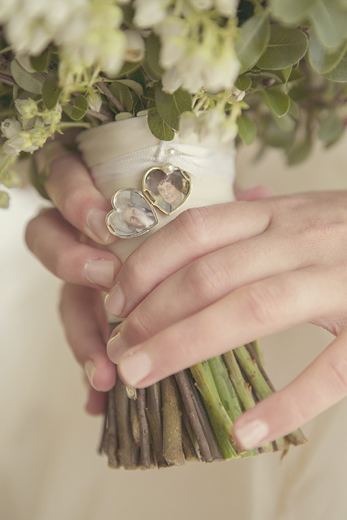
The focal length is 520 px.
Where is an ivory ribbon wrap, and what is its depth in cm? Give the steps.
Position in the image: (147, 151)
Opposite edges: (82, 154), (233, 179)
Size in the image = sqrt((233 - 82)^2 + (179 - 154)^2) = 153 px
Real size: about 5.7 cm
Distance = focal length * real size / size in the image = 520 * 5.7 / 153 = 19.4 cm
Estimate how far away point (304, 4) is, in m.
0.136
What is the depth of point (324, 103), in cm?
26.8
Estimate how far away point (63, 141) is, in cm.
23.9
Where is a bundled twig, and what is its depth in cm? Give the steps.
Position in the image: (188, 414)
Opposite edges: (101, 444), (272, 386)
Size in the image = sqrt((272 - 101)^2 + (444 - 386)^2) = 181 px
Real size: about 6.8 cm
Distance = focal length * real size / size in the image = 520 * 6.8 / 181 = 19.5 cm
